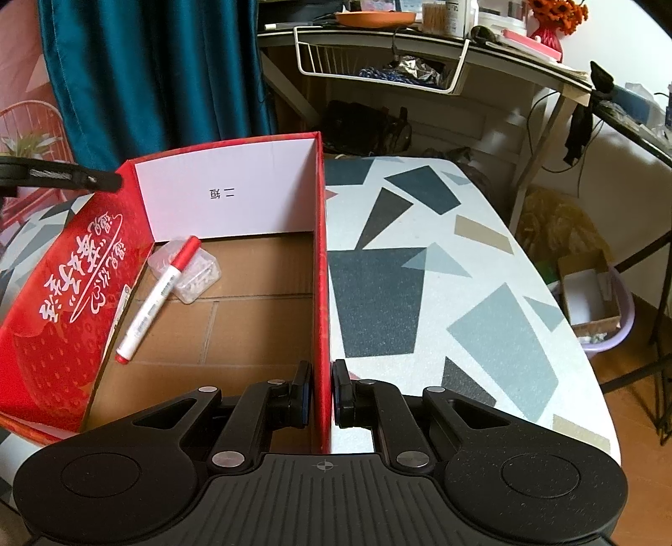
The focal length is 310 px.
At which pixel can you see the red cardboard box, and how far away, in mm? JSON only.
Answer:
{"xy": [63, 303], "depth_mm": 191}

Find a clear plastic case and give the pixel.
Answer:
(197, 276)

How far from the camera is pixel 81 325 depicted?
0.213 metres

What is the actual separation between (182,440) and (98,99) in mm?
629

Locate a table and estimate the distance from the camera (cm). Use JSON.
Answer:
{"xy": [420, 273], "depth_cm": 33.0}

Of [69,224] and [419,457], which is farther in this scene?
[69,224]

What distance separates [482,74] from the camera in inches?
28.84

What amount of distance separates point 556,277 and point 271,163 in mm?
784

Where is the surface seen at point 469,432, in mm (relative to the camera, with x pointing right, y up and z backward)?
(34, -32, -63)

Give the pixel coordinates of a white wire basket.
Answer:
[378, 67]

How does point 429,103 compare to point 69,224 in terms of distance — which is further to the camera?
point 429,103

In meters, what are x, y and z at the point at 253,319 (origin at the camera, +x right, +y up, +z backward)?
(-0.065, -0.023, -0.285)

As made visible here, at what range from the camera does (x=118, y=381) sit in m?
0.236

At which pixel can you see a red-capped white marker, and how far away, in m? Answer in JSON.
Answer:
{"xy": [156, 294], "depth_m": 0.276}

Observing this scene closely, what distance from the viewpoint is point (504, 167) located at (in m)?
0.920

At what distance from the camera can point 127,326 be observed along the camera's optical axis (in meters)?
0.277

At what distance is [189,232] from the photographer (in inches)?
13.65

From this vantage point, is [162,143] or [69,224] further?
[162,143]

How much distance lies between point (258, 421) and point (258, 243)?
0.300 meters

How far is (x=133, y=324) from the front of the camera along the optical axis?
260mm

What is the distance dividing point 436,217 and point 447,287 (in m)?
0.131

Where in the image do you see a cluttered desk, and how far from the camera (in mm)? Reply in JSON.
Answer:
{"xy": [420, 38], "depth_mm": 384}

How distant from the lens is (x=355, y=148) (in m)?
0.837
